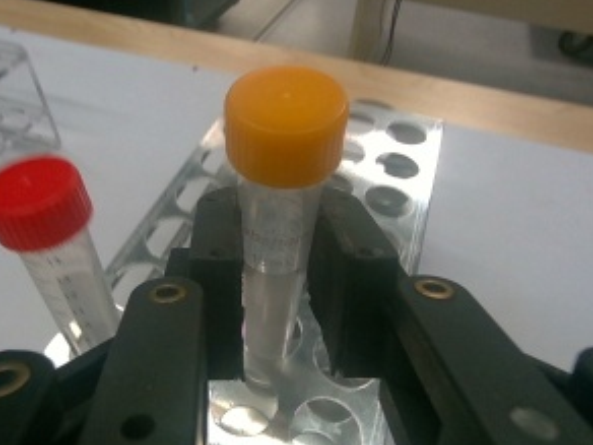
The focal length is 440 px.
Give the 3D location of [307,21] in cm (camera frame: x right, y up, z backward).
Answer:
(4.4, 90.0, -200.6)

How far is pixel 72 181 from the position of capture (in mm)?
88

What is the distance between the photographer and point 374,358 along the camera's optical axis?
0.272 ft

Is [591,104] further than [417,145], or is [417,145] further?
[591,104]

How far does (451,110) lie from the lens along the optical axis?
398 mm

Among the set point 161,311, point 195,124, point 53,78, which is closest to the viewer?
point 161,311

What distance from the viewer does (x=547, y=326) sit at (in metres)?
0.238

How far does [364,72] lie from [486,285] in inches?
10.09

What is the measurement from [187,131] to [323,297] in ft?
0.858

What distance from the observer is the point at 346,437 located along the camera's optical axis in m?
0.118

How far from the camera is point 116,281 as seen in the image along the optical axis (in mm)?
143

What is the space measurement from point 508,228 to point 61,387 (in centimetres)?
27.5

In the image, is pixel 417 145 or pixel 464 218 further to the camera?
pixel 464 218

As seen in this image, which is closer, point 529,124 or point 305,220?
point 305,220

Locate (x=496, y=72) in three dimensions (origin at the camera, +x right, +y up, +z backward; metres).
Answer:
(0.770, 0.586, -1.829)

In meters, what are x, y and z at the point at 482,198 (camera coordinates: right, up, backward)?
(0.118, 0.015, -0.299)

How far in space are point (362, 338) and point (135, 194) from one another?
0.743 feet

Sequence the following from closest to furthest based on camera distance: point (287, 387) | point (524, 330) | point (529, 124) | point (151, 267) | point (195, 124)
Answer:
point (287, 387)
point (151, 267)
point (524, 330)
point (195, 124)
point (529, 124)

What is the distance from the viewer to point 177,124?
323mm

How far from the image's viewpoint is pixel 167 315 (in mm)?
62

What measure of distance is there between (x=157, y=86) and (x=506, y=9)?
1326 mm

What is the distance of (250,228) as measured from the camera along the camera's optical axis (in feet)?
0.270

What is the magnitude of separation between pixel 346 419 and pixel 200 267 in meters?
0.073
